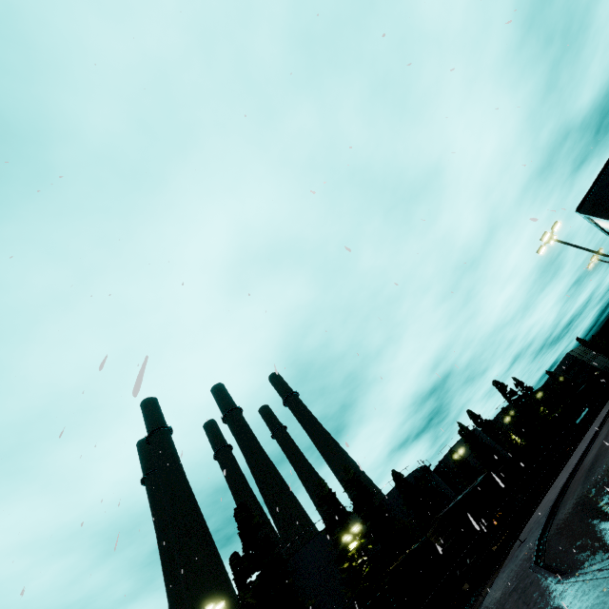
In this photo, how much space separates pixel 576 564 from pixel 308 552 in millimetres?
32922

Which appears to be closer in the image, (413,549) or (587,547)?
(587,547)

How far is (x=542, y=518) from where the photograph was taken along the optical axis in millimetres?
23297

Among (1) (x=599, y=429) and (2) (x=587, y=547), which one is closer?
(2) (x=587, y=547)

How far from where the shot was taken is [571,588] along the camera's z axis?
9219 mm

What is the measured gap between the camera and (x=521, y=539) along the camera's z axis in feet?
80.7

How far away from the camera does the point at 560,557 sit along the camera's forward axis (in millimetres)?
13758

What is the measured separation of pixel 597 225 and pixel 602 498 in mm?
16765

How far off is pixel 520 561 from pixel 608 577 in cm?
1546

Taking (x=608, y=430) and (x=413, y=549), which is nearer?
(x=413, y=549)

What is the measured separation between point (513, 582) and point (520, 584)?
6.83 feet

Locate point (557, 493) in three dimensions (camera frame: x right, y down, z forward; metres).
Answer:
(21.49, 16.07, 25.91)

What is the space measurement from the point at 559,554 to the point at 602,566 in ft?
26.7

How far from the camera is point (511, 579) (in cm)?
1741

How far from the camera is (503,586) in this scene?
1767cm

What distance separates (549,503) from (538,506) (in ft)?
29.6

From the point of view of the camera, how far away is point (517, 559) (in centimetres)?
2014

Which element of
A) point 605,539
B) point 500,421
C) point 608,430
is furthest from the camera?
point 500,421

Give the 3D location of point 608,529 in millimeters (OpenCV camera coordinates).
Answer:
(11217, 8303, 11234)

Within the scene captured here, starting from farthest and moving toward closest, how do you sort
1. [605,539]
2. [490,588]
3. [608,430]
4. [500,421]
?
[500,421] → [608,430] → [490,588] → [605,539]

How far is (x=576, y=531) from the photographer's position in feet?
48.1

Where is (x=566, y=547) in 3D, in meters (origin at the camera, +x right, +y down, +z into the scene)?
(12.11, 11.23, 14.07)

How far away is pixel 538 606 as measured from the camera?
34.5ft
